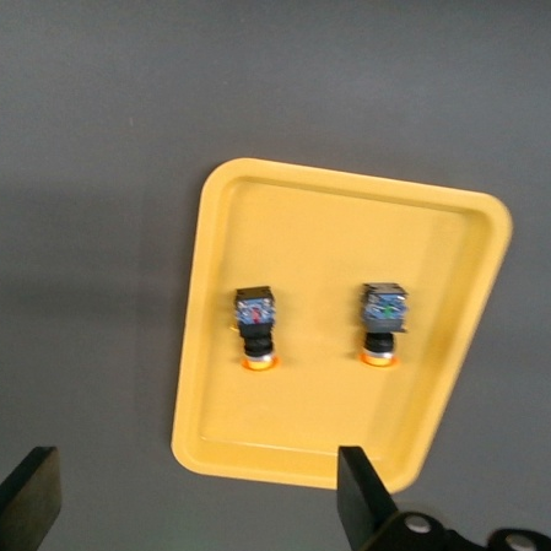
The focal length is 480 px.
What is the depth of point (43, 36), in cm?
37.6
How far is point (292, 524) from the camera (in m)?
0.58
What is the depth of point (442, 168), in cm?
41.0
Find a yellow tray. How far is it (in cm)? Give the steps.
Location: (313, 233)
Edges: (188, 310), (465, 351)
Span in the image = sqrt((465 - 188)**2 + (351 - 310)**2) = 280 px
Real span ~ 26.4 cm
Distance = focal length * real span / span in the image = 480 * 26.4 / 280 = 45.3 cm
